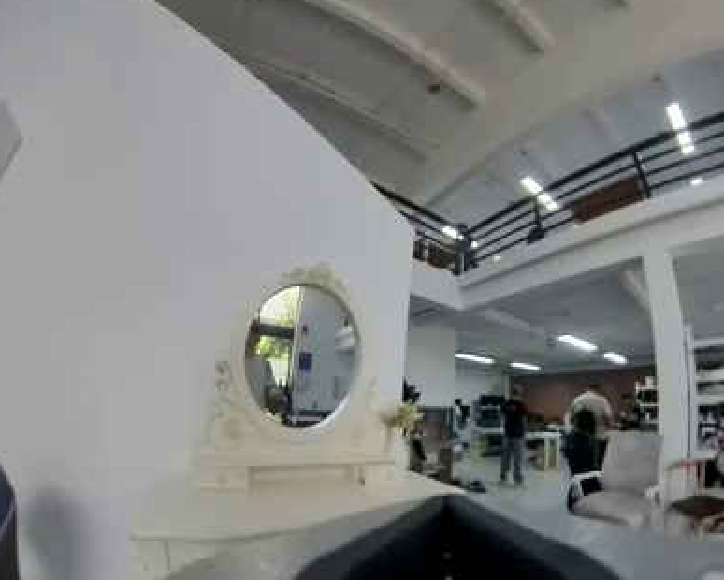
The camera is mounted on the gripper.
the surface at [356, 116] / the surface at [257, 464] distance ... 525 centimetres
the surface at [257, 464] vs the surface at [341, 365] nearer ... the surface at [257, 464]
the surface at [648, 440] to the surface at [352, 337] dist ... 210 centimetres
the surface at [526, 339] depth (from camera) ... 434 centimetres
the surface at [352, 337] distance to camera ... 125 centimetres
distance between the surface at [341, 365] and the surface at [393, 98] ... 481 centimetres
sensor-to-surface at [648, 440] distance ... 110 centimetres
